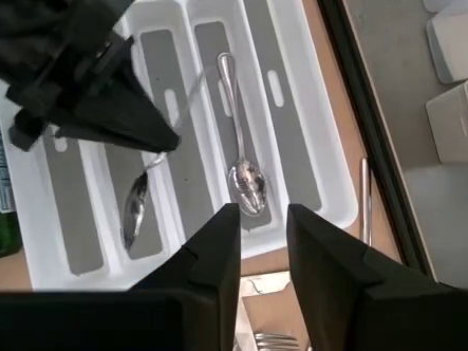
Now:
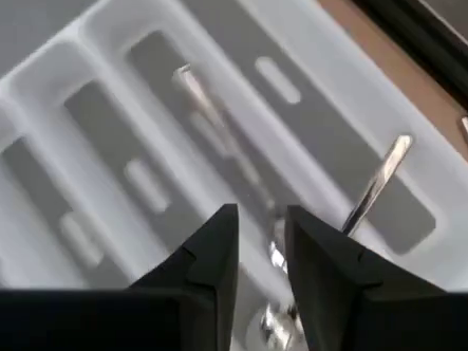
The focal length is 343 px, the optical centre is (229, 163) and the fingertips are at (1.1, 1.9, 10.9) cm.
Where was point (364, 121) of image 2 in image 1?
[311, 136]
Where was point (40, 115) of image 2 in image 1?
[132, 32]
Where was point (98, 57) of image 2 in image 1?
[187, 19]
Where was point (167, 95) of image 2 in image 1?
[207, 64]
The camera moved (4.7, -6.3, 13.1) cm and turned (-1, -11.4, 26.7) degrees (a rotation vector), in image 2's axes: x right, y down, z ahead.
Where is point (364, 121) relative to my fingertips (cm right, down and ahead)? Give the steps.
Match in image 1: (311, 136)
Lens distortion: small
With the camera's turn undone = (311, 136) rotated by (1, 11.4, -26.7) degrees = (361, 76)
Disparity in y = 76 − 121 = -45 px
Pixels from centre = 76 − 163 = -87 px
Depth = (focal length × move down − pixels from centre × move ahead) ÷ disparity = (343 × (-6.3) − (-87) × 13.1) ÷ (-45) = (-2160.9 − (-1139.7)) ÷ (-45) = -1021.2 ÷ (-45) = 22.7 cm
Right of the camera = (x − centre x) × depth ÷ focal length = (364 − 229) × 22.7 ÷ 343 = 8.9 cm
Down from the camera = (y − centre y) × depth ÷ focal length = (121 − 163) × 22.7 ÷ 343 = -2.8 cm
Offset = (right, down, depth) − fingertips = (8.9, -2.8, 22.7) − (1.1, 1.9, 10.9) = (7.8, -4.7, 11.8) cm
Is that point where the fingertips would close? no
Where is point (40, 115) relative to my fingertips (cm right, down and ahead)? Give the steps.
Match in image 1: (132, 32)
Lens distortion: small
With the camera's turn undone = (132, 32) rotated by (1, 11.4, -26.7) degrees = (153, 72)
Disparity in x = 153 − 40 = 113 px
Pixels from centre = 153 − 229 = -76 px
Depth = (focal length × move right − pixels from centre × move ahead) ÷ disparity = (343 × 4.7 − (-76) × 13.1) ÷ 113 = (1612.1 − (-995.6)) ÷ 113 = 2607.7 ÷ 113 = 23.1 cm
Right of the camera = (x − centre x) × depth ÷ focal length = (40 − 229) × 23.1 ÷ 343 = -12.7 cm
Down from the camera = (y − centre y) × depth ÷ focal length = (115 − 163) × 23.1 ÷ 343 = -3.2 cm
Offset = (right, down, depth) − fingertips = (-12.7, -3.2, 23.1) − (1.1, 1.9, 10.9) = (-13.8, -5.1, 12.2) cm
Is that point where the fingertips would close? no
